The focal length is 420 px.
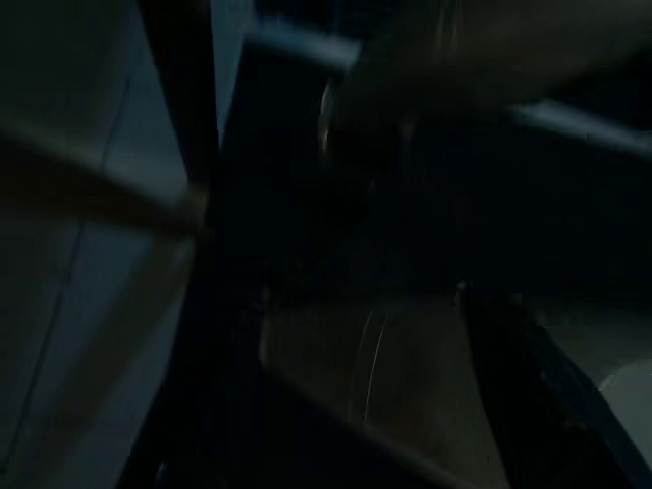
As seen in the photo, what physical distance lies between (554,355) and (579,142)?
3.162 ft

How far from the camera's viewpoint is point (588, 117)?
0.897 meters

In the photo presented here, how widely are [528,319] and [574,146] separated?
3.102ft

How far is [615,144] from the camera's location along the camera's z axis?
2.924ft

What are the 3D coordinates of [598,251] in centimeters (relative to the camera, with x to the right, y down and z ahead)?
(53.4, 2.6, 84.1)

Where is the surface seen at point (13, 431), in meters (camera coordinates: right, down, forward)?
(-0.490, 0.295, 0.622)

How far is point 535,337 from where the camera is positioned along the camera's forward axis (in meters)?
0.082

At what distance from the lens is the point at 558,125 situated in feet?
2.891

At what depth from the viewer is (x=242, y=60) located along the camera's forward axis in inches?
30.09

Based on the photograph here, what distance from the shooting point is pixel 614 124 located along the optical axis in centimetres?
90.0

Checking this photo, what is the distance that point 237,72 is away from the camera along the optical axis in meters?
0.757

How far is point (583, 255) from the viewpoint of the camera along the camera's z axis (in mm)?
830

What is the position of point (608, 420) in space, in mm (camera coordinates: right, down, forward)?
(44, 30, 67)

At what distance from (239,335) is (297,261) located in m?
0.603

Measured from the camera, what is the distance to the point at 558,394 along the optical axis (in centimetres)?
7.1
